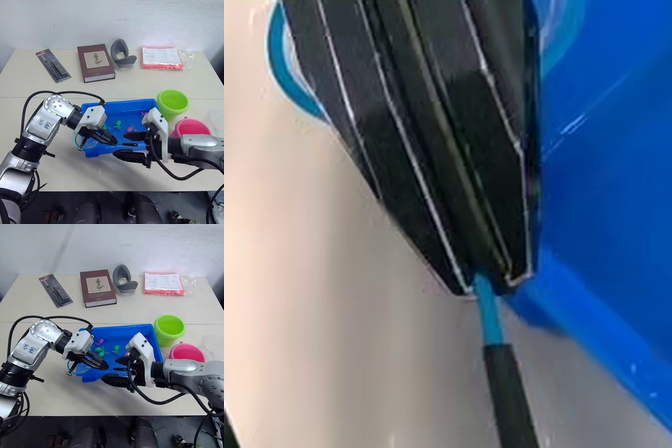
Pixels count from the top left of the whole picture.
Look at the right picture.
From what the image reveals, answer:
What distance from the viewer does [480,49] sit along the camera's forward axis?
0.371ft

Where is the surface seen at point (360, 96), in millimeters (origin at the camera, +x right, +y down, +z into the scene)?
(-13, -19, 117)

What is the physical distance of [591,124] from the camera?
0.269m

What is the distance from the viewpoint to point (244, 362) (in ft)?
1.064

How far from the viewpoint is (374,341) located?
11.87 inches

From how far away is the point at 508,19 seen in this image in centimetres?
11.5

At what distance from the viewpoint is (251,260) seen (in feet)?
1.167

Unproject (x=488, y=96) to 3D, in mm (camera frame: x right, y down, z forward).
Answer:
(5, -18, 112)

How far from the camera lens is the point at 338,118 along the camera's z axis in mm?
119

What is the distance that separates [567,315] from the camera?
0.630 feet

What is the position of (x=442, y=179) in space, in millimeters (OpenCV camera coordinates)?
(-1, -6, 115)

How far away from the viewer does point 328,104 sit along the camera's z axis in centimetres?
12.0

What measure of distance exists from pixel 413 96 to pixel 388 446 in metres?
0.187
